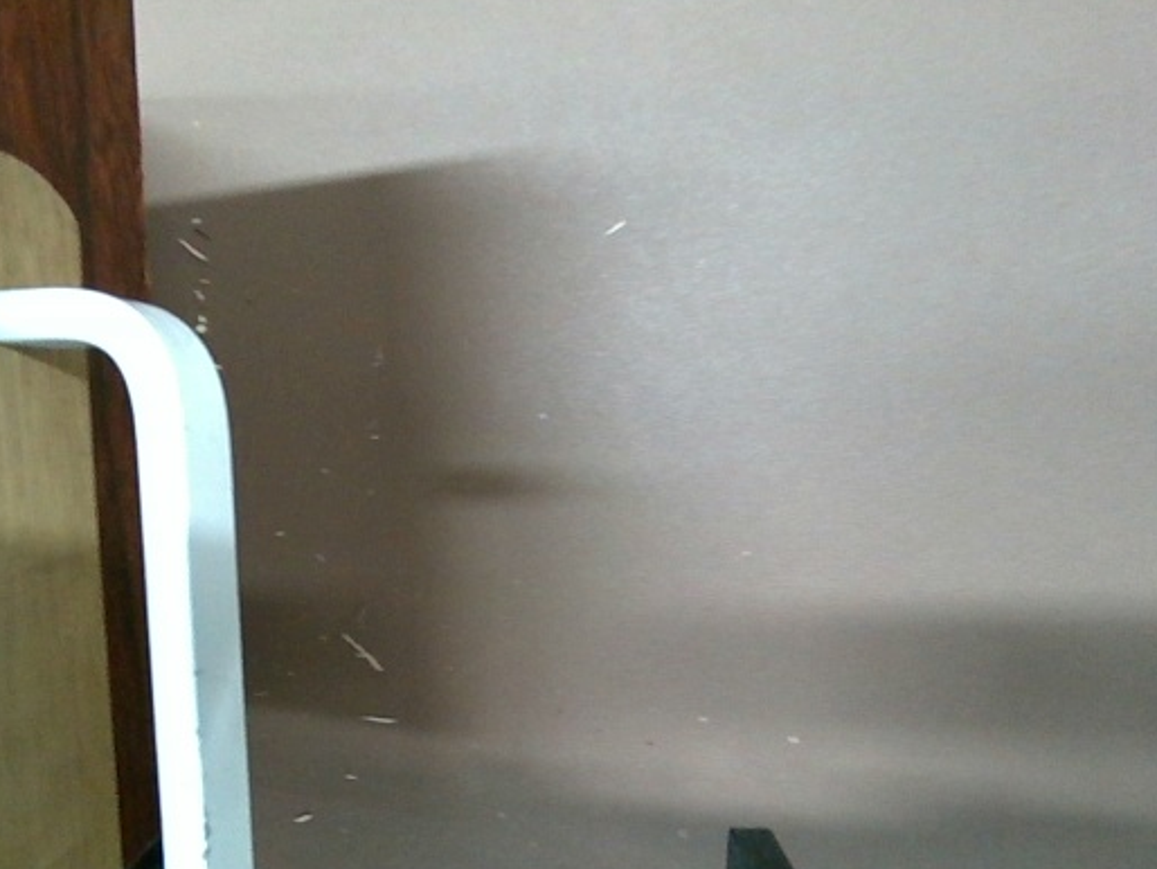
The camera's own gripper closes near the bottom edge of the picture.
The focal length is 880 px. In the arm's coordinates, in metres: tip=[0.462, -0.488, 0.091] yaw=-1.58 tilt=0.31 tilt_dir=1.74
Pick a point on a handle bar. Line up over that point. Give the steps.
Handle bar: at (203, 719)
Going straight down, the gripper lands at: (595, 690)
Offset right in the picture ≈ -0.020 m
Offset up in the picture ≈ 0.042 m (measured in the arm's xy plane; from this camera angle, the point appears below the landing spot)
Picture right, in the arm's axes = (cos(yaw), sin(yaw)) = (cos(-1.58), sin(-1.58)) = (-0.009, -1.000)
Picture up, in the arm's axes = (-sin(yaw), cos(yaw)) = (1.000, -0.009)
Move = offset right · picture right + offset up · picture up = -0.020 · (-0.009, -1.000) + 0.042 · (1.000, -0.009) = (0.042, 0.020) m
Target = tip + move = (0.462, -0.488) + (0.042, 0.020) = (0.504, -0.468) m
Length of the move = √(0.042² + 0.020²) = 0.047 m
Lined up before moving (within 0.02 m)? 0.047 ≥ 0.02, so no
